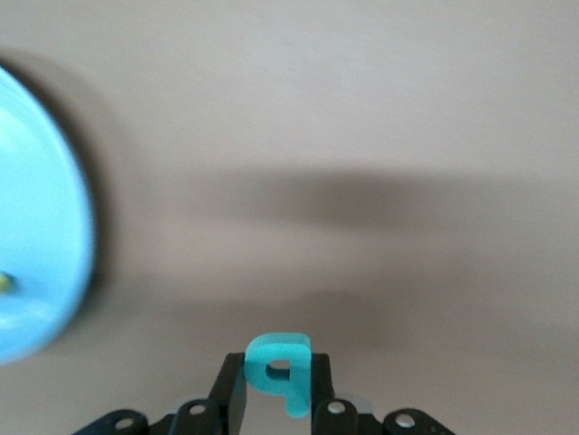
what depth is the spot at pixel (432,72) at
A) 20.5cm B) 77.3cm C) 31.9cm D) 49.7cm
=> A)
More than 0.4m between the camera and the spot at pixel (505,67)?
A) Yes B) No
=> B)
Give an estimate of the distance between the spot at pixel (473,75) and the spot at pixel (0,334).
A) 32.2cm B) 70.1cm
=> A)
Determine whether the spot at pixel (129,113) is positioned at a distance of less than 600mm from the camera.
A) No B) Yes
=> B)
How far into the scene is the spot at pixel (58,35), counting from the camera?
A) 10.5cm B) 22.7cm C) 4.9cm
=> B)
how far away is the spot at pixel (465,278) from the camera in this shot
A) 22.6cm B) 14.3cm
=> A)
